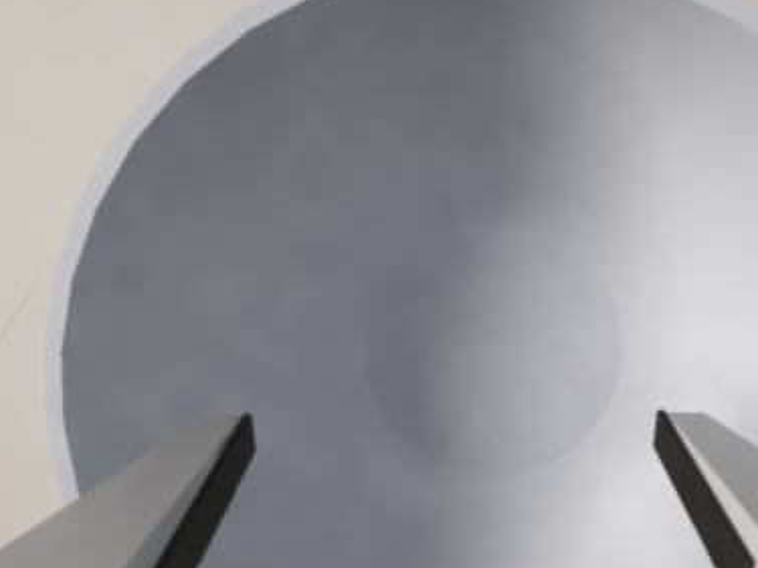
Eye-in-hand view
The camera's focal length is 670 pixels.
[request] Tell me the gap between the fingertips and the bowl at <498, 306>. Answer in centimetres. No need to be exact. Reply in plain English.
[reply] 6 cm in a straight line.
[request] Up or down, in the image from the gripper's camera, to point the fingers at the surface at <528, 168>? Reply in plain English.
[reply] Up from the camera's view.
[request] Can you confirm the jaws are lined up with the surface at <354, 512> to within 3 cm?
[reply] No.
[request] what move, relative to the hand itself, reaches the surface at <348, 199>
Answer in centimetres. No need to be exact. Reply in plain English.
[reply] 2 cm left, 3 cm up and 5 cm forward in the hand's frame.
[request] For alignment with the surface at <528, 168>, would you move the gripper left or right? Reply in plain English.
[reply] Confirmed: right.
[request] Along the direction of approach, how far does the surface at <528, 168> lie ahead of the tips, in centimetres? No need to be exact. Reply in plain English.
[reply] Around 6 cm forward.
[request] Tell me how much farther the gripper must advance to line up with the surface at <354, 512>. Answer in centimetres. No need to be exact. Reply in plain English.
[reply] The surface at <354, 512>: 4 cm.
